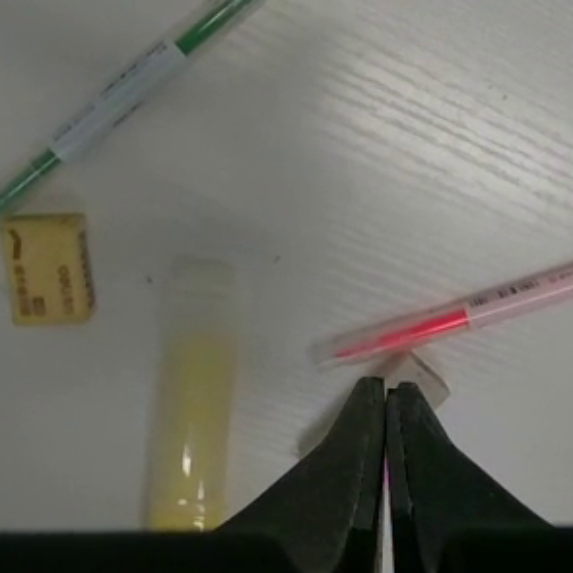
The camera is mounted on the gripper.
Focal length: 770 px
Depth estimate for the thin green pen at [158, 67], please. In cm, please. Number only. 22.6
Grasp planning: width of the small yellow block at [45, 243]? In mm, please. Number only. 24
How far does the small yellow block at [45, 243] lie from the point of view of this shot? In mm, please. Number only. 226
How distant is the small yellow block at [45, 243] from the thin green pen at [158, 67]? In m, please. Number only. 0.062
